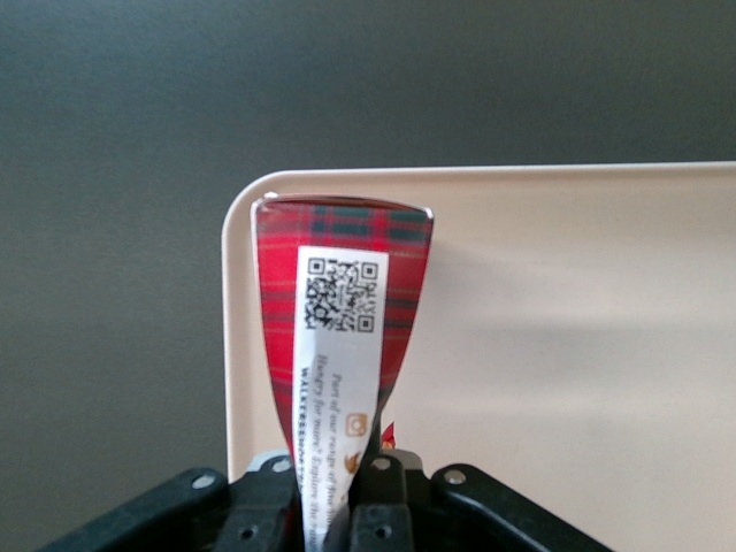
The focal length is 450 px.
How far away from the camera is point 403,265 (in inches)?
4.11

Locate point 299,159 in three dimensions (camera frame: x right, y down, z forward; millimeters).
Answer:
(-39, -66, 240)

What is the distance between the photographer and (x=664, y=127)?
9.50 inches

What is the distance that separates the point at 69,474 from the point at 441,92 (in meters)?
0.287

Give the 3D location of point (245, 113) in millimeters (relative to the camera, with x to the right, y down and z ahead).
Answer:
(-68, -91, 240)

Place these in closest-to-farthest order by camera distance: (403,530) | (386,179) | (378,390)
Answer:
(403,530), (378,390), (386,179)

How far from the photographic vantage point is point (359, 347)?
102 mm

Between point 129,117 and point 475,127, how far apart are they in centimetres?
18.7

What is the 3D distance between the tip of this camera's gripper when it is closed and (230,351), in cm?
8.7

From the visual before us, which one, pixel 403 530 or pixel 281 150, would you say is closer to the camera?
pixel 403 530

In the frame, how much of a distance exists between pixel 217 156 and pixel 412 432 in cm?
18.1

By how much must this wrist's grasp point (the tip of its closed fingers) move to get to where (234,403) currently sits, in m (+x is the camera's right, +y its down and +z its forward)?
(-0.058, 0.009, 0.063)

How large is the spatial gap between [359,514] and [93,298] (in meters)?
0.213

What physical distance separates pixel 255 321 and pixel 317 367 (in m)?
0.143

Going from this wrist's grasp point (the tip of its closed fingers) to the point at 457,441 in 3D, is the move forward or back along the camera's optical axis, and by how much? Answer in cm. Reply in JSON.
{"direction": "forward", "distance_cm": 7.5}

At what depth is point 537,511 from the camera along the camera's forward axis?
0.095m

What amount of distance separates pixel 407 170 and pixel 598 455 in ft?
0.605

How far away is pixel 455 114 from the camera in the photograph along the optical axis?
0.790 feet

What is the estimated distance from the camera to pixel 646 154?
0.791ft

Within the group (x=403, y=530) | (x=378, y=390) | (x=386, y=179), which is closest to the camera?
(x=403, y=530)

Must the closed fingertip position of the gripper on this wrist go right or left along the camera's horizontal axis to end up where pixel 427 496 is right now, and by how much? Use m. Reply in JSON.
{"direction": "right", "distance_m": 0.026}

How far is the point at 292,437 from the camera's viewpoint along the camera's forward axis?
0.336 feet

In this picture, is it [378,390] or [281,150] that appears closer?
[378,390]

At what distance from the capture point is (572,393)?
240 mm

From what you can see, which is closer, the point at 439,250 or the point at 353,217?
the point at 353,217

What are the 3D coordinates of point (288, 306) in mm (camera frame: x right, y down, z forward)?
(-19, 6, 102)

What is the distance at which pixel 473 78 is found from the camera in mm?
241
